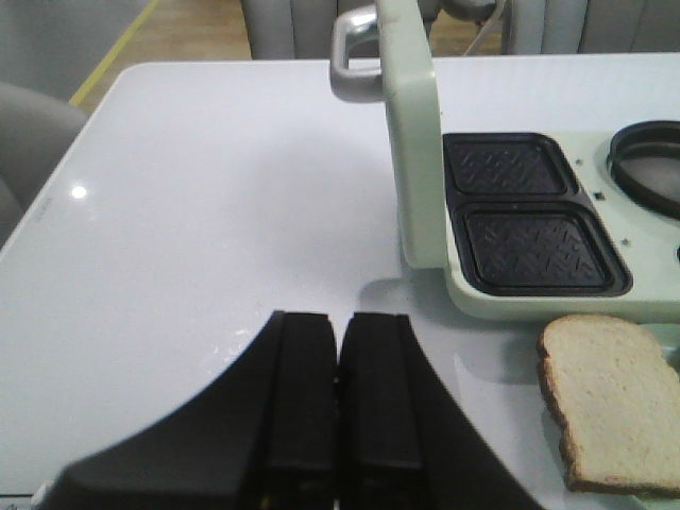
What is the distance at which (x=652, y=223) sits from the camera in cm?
49.0

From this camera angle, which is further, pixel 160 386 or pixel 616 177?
pixel 616 177

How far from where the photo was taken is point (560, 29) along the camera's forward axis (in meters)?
1.31

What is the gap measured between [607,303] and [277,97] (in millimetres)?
551

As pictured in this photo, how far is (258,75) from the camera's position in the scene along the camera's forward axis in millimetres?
847

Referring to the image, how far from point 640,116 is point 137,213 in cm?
67.7

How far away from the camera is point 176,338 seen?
0.47 metres

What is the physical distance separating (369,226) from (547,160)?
0.21 metres

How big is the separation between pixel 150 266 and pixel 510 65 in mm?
651

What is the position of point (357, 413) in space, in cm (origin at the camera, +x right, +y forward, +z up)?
(0.3, 8.2, -2.8)

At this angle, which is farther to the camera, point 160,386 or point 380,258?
point 380,258

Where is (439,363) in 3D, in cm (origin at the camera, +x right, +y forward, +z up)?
(8.4, 44.8, -11.2)

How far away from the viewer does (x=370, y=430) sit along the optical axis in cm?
7.8

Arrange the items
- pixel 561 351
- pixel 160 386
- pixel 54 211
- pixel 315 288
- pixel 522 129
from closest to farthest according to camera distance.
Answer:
pixel 561 351
pixel 160 386
pixel 315 288
pixel 54 211
pixel 522 129

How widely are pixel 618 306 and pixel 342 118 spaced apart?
45.0 cm

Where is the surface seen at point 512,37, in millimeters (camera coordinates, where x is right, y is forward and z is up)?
(406, 1246, 462)

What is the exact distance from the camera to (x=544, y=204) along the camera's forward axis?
510 millimetres

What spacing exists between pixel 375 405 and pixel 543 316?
1.275 ft

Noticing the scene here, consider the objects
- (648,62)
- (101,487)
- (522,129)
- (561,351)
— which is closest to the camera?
(101,487)

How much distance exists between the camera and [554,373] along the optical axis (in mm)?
393

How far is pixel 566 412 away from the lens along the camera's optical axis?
373 millimetres

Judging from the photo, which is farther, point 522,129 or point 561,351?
point 522,129

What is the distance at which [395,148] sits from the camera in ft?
1.09
